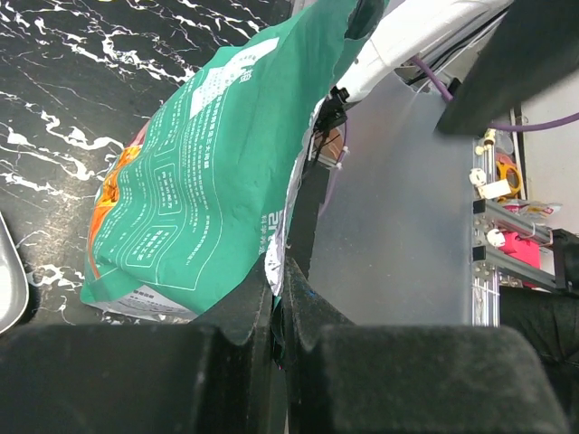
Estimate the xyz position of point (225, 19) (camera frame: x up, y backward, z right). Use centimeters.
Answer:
(32.9, -57.7, -9.4)

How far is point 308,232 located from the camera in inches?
22.04

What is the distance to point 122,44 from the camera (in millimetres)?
486

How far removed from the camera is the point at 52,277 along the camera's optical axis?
1.278 feet

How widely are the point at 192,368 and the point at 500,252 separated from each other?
86.5 centimetres

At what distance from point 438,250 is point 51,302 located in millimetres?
639

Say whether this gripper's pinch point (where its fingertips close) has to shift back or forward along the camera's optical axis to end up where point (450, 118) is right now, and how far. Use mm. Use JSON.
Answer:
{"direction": "back", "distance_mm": 24}

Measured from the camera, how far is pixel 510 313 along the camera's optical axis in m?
0.76

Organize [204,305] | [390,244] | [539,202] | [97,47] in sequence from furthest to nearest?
[539,202], [390,244], [97,47], [204,305]

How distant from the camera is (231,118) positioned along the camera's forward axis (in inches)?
6.81

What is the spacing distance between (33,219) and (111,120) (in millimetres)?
154

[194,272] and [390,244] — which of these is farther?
[390,244]

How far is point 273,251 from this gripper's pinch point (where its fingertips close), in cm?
2.8

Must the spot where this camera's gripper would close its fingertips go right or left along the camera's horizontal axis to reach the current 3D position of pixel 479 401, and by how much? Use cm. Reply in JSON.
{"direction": "right", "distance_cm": 1.8}

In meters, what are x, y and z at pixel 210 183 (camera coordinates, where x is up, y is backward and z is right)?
(0.018, -0.175, -0.036)

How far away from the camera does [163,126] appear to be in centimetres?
24.0

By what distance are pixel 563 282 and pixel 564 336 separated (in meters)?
0.13

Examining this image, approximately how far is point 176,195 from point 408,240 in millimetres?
546

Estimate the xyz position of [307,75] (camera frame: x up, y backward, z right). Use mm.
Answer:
(57, -140, 10)

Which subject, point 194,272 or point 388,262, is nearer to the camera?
point 194,272

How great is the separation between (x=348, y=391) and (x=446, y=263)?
74.2cm

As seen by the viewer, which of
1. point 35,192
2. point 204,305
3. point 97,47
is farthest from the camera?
point 97,47

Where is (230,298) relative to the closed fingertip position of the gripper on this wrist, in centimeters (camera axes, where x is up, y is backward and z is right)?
(-0.3, 5.4, -1.2)

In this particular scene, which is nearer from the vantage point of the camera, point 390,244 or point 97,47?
point 97,47

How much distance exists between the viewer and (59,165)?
1.369ft

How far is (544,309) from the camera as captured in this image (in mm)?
764

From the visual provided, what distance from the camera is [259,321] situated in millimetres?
80
